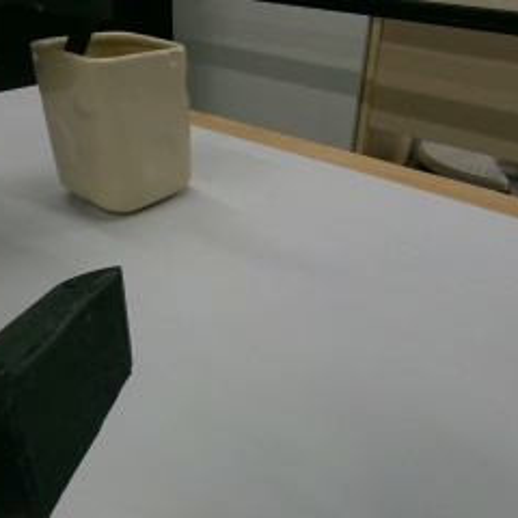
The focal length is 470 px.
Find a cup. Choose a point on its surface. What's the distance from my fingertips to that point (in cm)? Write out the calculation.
Where the fingertips would meet: pixel (325, 285), depth ≈ 11.2 cm
Cup: pixel (113, 91), depth ≈ 28.7 cm
Ahead = object depth − fingertip depth = 28.7 − 11.2 = 17.5 cm
Right of the fingertips ≈ -11.6 cm
Down from the fingertips ≈ -10.9 cm
Distance = √(ahead² + right² + down²) = √(17.5² + (-11.6)² + (-10.9)²) = 23.7 cm
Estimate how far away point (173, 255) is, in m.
0.30
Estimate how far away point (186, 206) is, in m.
0.36
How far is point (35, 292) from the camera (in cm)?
26.1
